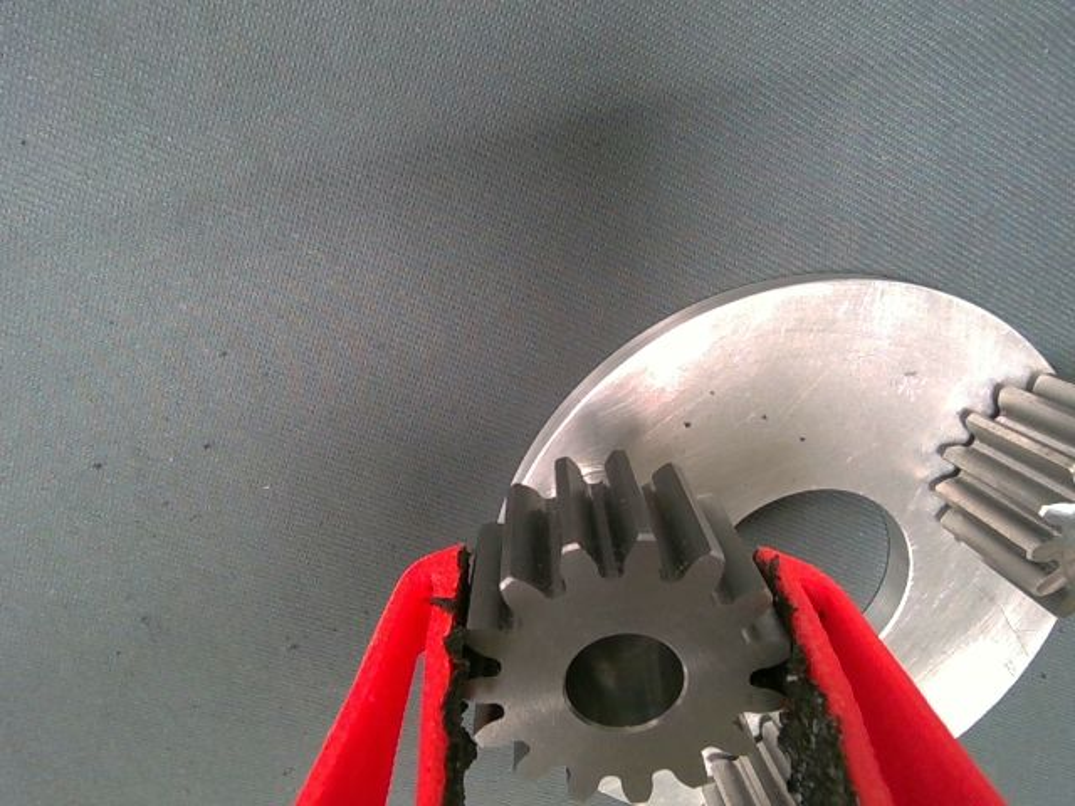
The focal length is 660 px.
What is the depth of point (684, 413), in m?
0.129
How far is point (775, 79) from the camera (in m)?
0.118
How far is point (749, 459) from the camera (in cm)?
13.4
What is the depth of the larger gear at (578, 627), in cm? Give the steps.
True span ≈ 3.8 cm
Opposite edges: (467, 627), (780, 627)
Apparent span = 780 − 467 = 313 px
Depth = focal length × true span / apparent span = 660 × 3.8 / 313 = 8.0 cm
